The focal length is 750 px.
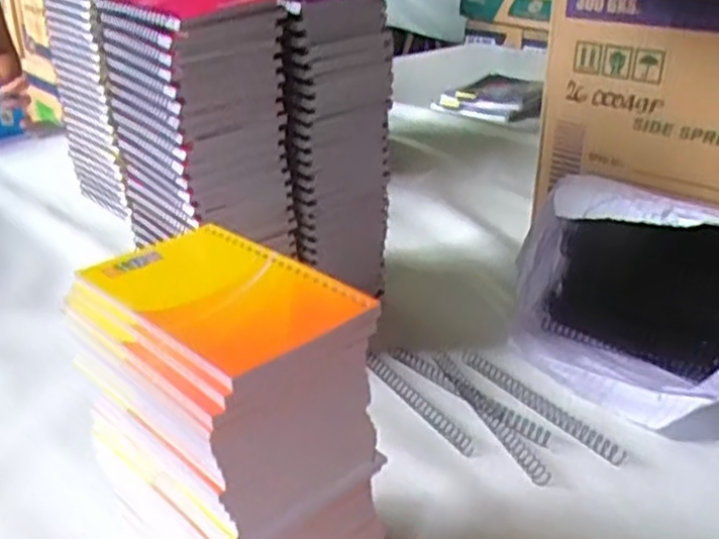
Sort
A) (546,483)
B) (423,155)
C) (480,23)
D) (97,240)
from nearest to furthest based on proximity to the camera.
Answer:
(546,483) → (97,240) → (423,155) → (480,23)

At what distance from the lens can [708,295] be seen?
0.55 metres

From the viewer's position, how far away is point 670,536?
44.9cm

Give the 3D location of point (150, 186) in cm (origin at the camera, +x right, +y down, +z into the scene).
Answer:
(-16.3, -6.5, 59.0)

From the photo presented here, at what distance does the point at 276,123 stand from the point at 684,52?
31.6cm

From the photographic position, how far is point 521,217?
0.86 m

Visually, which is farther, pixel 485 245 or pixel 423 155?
pixel 423 155

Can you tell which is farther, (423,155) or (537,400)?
(423,155)

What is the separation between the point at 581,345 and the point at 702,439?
0.418 ft

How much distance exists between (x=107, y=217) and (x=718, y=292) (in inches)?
25.07

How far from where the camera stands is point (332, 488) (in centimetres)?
33.8

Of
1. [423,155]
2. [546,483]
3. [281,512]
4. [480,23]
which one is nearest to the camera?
[281,512]

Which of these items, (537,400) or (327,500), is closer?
(327,500)

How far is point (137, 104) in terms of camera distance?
0.56 metres

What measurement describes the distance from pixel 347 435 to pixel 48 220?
643 millimetres

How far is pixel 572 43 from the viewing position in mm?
632

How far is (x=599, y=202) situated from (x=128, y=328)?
373mm

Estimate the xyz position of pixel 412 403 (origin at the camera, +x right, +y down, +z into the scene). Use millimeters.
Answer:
(39, 99, 558)

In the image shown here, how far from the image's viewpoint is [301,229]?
615mm

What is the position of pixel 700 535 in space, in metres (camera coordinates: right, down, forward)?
(0.204, 0.160, 0.451)

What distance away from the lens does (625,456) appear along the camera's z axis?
501 mm

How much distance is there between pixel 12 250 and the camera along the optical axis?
2.600 ft

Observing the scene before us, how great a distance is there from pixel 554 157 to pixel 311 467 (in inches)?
18.06
